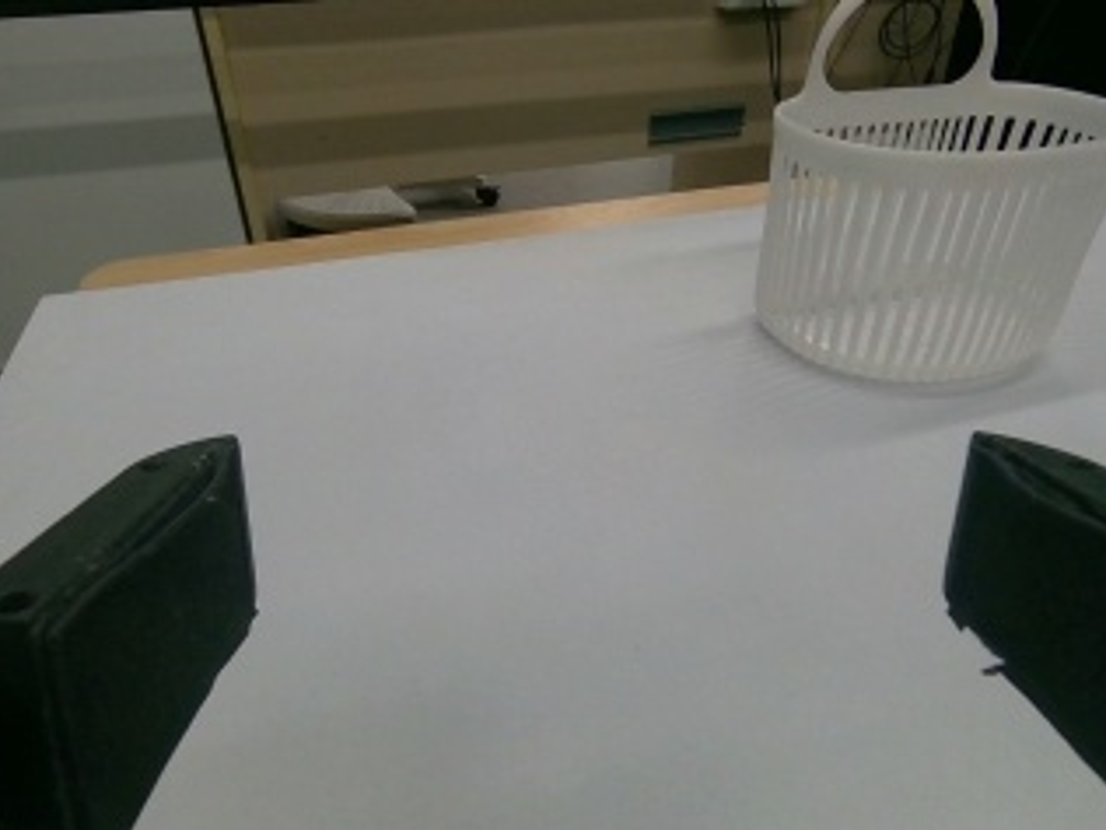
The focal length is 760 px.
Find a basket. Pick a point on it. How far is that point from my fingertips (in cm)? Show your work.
Where the fingertips would meet: at (580, 471), depth ≈ 11.4 cm
Basket: at (936, 246), depth ≈ 26.7 cm
Ahead = object depth - fingertip depth = 26.7 - 11.4 = 15.3 cm
Right of the fingertips ≈ 13.9 cm
Down from the fingertips ≈ -6.9 cm
Total distance = √(ahead² + right² + down²) = √(15.3² + 13.9² + (-6.9)²) = 21.8 cm
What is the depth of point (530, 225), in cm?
51.0
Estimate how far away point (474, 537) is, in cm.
24.1
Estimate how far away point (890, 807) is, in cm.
16.7
